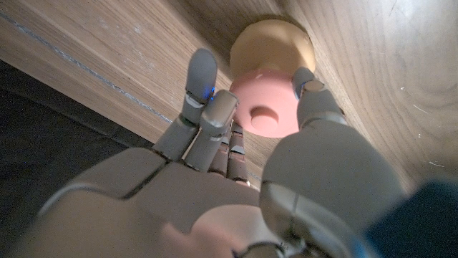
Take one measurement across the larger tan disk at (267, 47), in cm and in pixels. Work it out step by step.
Physical size ≈ 7.8 cm
Edges: (230, 50), (312, 45)
Apparent size = sqrt((312 - 230)^2 + (50 - 45)^2) = 82 px
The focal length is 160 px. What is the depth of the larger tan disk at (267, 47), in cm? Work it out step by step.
Depth = focal length * physical size / apparent size = 160 * 7.8 / 82 = 15.2 cm
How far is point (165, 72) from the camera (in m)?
0.256
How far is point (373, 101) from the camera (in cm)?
18.6
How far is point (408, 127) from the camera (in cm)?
20.0
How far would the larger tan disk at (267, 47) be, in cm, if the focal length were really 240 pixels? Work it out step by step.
Depth = focal length * physical size / apparent size = 240 * 7.8 / 82 = 22.8 cm
